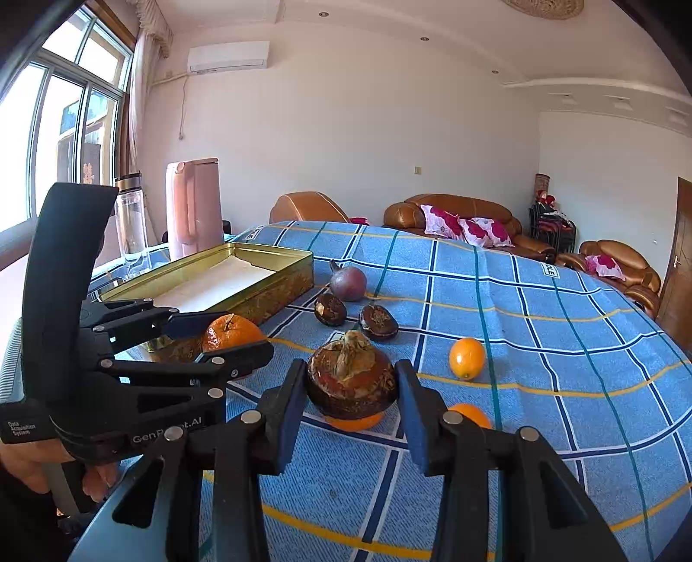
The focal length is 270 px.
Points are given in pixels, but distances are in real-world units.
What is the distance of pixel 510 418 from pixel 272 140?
2.69 m

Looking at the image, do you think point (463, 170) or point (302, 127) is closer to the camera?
point (302, 127)

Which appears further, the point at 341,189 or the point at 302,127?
the point at 341,189

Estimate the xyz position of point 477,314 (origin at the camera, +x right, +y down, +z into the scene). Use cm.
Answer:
(17.7, 2.3, 33.7)

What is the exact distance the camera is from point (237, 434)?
0.209 ft

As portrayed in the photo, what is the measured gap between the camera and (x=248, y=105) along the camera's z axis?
190.9 cm

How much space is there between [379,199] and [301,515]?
2906 millimetres

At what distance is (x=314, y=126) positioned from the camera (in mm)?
2211

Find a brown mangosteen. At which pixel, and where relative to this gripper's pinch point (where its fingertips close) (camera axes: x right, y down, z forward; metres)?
[351, 380], offset (0.000, -0.004, -0.029)

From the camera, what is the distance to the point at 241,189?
2.26 m

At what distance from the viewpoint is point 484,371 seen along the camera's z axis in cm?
23.3

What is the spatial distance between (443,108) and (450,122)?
0.20 metres

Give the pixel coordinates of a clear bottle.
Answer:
(130, 221)

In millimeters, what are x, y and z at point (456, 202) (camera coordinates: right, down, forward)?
(1243, -1101, 2761)

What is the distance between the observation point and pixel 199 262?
1.343 feet

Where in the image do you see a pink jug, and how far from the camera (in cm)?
[193,207], 44.2 cm

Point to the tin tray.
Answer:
[276,250]

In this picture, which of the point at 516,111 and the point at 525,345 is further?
the point at 516,111

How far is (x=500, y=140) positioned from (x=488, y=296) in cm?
387.2

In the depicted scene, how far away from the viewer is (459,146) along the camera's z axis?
2.74 metres

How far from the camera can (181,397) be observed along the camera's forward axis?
3.56 inches
